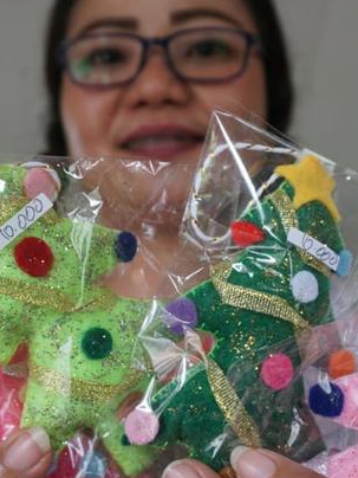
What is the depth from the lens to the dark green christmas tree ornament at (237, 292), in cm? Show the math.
Edge pixels: (290, 161), (215, 469)
Actual size across the line of sight ~ 10.0 cm
Size in pixels = sqrt((290 - 215)**2 + (469 - 161)**2) = 317 px
Focal length ~ 550 px
Distance from the camera = focal length * actual size / size in pixels = 550 * 10.0 / 317 = 17.4 cm
